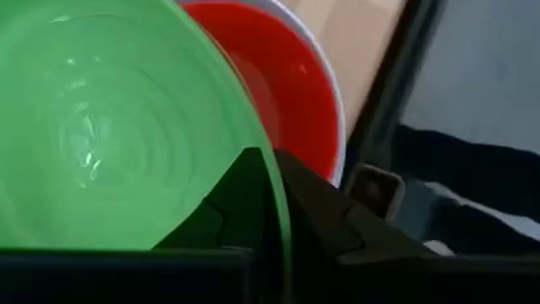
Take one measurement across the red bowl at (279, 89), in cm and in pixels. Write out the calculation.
Physical size ~ 10.2 cm
Edge pixels: (231, 2), (335, 163)
Apparent size = sqrt((335 - 231)**2 + (163 - 2)**2) = 192 px
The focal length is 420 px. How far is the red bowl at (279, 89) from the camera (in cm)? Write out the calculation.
Distance = focal length * physical size / apparent size = 420 * 10.2 / 192 = 22.3 cm
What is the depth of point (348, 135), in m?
0.297
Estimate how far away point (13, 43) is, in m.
0.133
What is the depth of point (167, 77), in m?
0.130
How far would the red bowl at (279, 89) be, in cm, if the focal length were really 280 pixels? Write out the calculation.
Distance = focal length * physical size / apparent size = 280 * 10.2 / 192 = 14.9 cm
